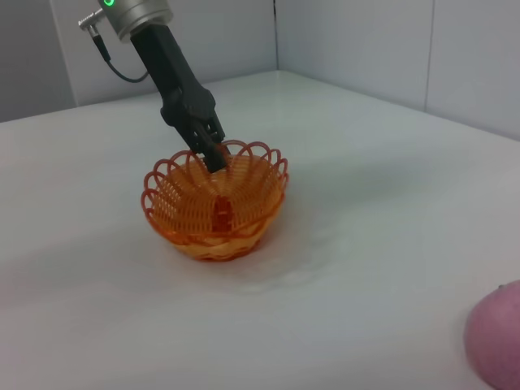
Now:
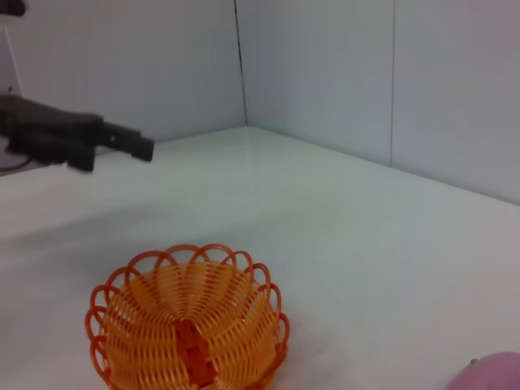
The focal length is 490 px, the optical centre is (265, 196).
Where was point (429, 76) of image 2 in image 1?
[470, 19]
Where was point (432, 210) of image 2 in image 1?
[464, 155]
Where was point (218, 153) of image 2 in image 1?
[249, 96]
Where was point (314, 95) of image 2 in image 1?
[348, 38]
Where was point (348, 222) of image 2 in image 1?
[378, 165]
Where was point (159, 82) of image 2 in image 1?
[192, 23]
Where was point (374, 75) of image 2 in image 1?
[413, 17]
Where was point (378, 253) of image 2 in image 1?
[407, 195]
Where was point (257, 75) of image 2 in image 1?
[291, 17]
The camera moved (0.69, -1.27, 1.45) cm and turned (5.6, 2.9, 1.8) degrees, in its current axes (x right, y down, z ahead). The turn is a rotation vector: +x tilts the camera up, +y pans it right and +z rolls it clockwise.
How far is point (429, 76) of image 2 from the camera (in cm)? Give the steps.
In image 1: (470, 19)
Lens distortion: small
With the camera's turn undone = (470, 19) rotated by (-5.6, -2.9, -1.8) degrees = (431, 69)
Disparity in y = 69 − 76 = -7 px, too small to triangulate
Depth by eye ≈ 62.1 cm
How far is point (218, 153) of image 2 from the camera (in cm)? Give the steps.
In image 1: (249, 96)
Lens distortion: small
With the camera's turn undone = (249, 96) rotated by (-5.6, -2.9, -1.8) degrees = (222, 146)
Disparity in y = 146 − 153 = -7 px, too small to triangulate
Depth by eye ≈ 87.4 cm
